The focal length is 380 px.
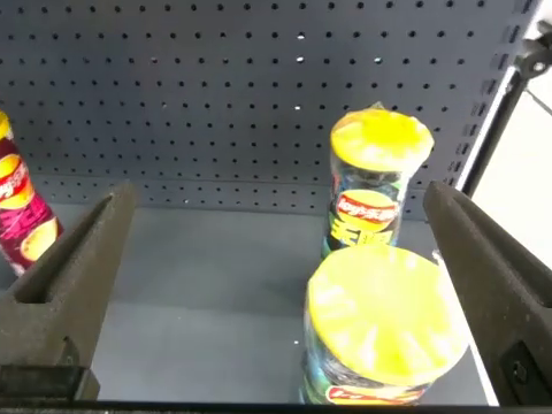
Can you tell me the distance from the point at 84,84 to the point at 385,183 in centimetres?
33.9

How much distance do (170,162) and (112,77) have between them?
11.8 centimetres

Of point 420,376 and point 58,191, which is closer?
point 420,376

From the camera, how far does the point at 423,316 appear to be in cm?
15.2

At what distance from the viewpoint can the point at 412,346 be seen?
0.14m

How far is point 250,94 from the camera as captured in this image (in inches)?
15.72

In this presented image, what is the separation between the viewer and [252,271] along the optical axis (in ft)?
1.42

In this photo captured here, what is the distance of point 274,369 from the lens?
13.75 inches

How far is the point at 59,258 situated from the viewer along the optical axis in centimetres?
8.3

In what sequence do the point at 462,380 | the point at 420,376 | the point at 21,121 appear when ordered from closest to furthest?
1. the point at 420,376
2. the point at 462,380
3. the point at 21,121

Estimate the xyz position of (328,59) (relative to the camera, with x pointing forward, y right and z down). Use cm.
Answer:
(37.4, 5.0, -14.3)

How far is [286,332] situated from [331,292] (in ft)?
0.77

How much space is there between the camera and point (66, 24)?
36.1 cm

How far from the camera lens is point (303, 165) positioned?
0.46 metres

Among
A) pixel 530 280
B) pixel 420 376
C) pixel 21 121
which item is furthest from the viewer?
pixel 21 121

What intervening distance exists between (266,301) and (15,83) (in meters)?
0.37

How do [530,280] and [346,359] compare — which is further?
[346,359]

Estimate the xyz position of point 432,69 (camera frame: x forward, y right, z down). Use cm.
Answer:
(37.0, 14.7, -13.0)

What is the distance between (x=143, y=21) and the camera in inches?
13.99

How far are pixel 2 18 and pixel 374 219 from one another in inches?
15.92

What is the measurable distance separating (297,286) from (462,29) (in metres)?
0.29

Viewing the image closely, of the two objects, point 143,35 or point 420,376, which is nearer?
point 420,376

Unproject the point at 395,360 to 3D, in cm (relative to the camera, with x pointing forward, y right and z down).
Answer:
(14.1, 4.3, 5.6)
